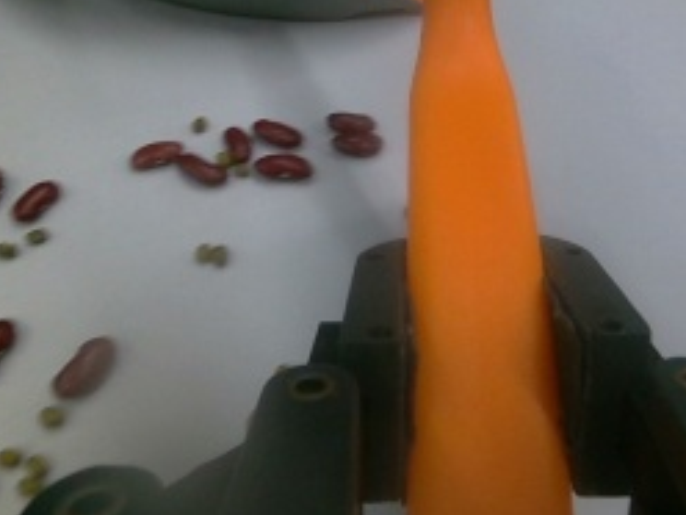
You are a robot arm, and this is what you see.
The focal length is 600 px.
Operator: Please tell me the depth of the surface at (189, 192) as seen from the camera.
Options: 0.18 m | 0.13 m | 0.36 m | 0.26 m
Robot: 0.18 m
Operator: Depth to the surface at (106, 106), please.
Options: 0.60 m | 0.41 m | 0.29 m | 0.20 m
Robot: 0.20 m
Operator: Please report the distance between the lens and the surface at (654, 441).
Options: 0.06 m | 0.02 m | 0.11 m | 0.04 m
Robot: 0.06 m
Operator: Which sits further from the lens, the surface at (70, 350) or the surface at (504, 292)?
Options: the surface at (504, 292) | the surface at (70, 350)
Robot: the surface at (70, 350)
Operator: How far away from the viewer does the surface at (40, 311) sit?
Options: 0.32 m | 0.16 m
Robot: 0.16 m
